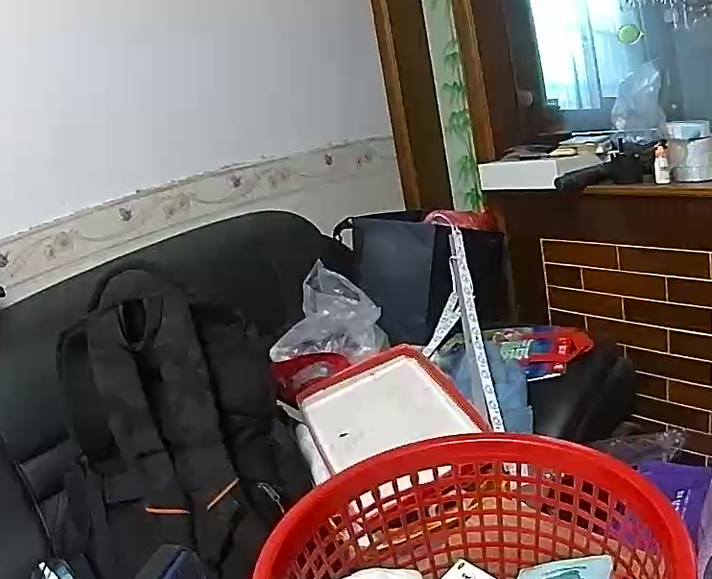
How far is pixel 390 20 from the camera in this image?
137.9 cm

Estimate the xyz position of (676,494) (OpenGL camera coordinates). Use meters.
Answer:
(0.604, -0.378, -0.948)

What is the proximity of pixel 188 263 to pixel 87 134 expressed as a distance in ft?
1.294

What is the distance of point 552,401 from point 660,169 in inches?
18.78

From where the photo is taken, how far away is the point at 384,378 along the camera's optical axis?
3.058 feet

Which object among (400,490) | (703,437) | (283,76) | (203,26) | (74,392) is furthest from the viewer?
(283,76)

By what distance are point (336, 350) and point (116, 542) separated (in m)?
0.519

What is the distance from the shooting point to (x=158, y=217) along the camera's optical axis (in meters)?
1.296

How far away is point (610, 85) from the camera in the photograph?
1172 mm

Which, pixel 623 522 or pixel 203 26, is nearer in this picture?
pixel 623 522

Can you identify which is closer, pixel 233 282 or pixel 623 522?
pixel 623 522

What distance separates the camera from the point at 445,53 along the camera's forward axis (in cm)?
142.3

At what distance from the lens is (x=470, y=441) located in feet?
1.084

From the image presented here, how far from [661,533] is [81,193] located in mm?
1248

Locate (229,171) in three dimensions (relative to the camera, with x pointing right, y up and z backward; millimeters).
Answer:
(-315, 294, -1419)

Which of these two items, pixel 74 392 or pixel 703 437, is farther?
pixel 703 437

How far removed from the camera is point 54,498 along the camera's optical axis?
82.9 centimetres

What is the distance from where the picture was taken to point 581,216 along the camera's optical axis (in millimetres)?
1112

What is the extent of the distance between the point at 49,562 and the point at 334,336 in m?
0.641

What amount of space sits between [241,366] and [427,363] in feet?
0.979

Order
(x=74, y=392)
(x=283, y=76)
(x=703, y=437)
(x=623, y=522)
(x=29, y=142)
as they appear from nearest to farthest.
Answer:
(x=623, y=522) < (x=74, y=392) < (x=703, y=437) < (x=29, y=142) < (x=283, y=76)

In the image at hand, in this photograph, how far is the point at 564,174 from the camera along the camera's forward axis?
1062mm

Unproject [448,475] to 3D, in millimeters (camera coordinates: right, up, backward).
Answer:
(54, -111, -337)
